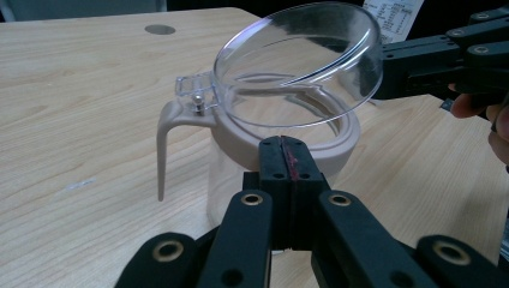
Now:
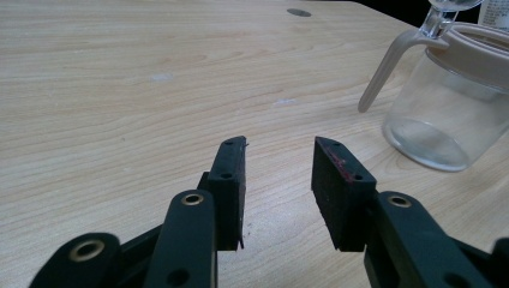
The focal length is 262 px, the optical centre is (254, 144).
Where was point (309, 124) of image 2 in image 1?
[100, 220]
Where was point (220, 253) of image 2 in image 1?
out of view
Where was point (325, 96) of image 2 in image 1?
[146, 160]
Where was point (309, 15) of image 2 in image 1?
[172, 31]
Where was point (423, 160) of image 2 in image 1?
hidden
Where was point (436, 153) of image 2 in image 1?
hidden
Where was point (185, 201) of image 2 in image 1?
on the gripper
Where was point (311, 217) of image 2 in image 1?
out of view
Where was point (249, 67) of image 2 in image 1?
[44, 132]
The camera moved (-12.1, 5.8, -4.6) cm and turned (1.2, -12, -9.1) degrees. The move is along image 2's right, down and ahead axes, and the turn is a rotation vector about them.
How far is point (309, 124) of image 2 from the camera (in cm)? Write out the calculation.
Match in image 1: (100, 220)
Lens distortion: small
Without the rotation = (100, 220) rotated by (-1.2, 12, 9.1) degrees = (157, 199)
Shift in x = 157 − 309 = -152 px
Pixels from centre = 157 − 254 = -97 px
Depth = (focal length × move right − pixels from centre × move ahead) / shift = (262 × (-12.1) − (-97) × (-4.6)) / (-152) = (-3170.2 − 446.2) / (-152) = -3616.4 / (-152) = 23.8 cm
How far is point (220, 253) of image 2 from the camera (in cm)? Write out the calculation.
Match in image 1: out of view, so can't triangulate
Estimated depth ≈ 13.7 cm
